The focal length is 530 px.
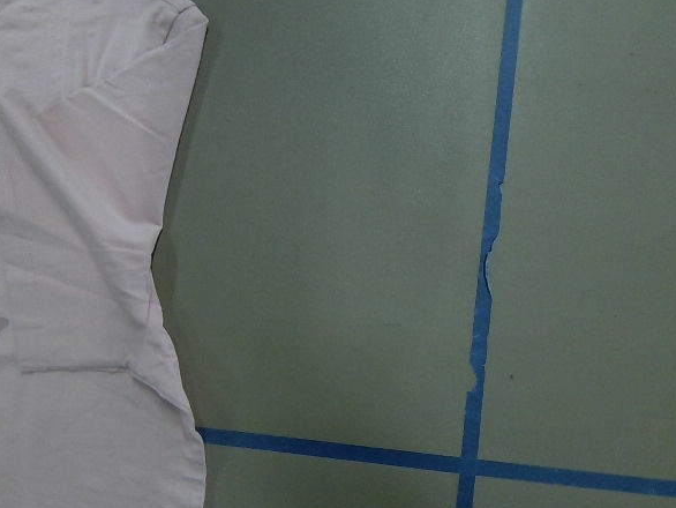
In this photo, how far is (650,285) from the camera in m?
0.330

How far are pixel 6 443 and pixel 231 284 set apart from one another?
175 millimetres

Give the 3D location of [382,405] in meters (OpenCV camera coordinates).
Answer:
(0.027, 0.094, 0.332)

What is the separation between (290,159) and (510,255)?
151mm

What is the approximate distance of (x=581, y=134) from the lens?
33.5cm

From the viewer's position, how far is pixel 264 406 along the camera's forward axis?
334 mm

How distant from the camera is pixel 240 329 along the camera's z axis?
0.337m

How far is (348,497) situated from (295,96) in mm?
254

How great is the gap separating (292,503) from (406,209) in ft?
0.644

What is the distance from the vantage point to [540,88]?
337 millimetres

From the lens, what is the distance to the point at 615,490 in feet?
1.068

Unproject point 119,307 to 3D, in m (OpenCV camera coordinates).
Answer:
(-0.139, 0.034, 0.337)

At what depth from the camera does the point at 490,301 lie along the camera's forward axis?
1.091 feet

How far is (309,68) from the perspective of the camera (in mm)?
343

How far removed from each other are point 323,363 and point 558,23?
0.261 metres

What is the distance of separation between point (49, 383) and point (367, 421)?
203 millimetres

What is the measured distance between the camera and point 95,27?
0.347 meters

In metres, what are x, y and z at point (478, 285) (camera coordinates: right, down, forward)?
(0.087, 0.020, 0.333)
